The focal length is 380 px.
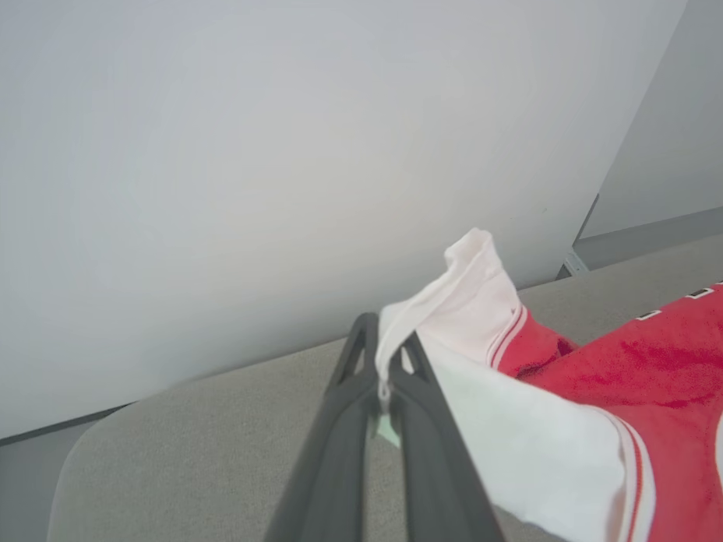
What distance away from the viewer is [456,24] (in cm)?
34.5

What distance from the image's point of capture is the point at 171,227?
490 millimetres

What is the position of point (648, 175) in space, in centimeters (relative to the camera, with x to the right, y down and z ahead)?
(56.5, -18.8, 69.1)

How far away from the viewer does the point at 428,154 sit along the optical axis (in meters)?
0.473

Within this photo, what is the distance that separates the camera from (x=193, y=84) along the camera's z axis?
357 mm

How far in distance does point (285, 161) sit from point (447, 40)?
0.218 meters

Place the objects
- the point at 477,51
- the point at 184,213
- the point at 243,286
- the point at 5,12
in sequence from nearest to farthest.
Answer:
1. the point at 5,12
2. the point at 477,51
3. the point at 184,213
4. the point at 243,286

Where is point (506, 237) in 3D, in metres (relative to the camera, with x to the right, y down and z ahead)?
(0.253, -0.059, 0.646)

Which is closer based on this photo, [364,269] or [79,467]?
[79,467]

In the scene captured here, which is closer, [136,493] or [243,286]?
[136,493]

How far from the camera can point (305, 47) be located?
13.58 inches

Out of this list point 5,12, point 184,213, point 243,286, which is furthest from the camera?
point 243,286

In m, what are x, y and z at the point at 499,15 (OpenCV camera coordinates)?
(0.133, -0.246, 0.343)

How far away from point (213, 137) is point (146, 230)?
0.161 m

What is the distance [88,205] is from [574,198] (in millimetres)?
673

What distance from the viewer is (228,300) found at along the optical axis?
60.9 centimetres

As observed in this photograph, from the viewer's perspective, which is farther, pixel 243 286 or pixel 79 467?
pixel 243 286

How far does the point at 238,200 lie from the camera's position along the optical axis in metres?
0.479

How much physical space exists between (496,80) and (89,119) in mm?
413

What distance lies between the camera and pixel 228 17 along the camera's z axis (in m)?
0.312

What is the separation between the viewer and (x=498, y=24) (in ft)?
1.147

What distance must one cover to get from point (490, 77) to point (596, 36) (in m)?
0.118

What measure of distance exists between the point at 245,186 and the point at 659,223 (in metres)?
0.938
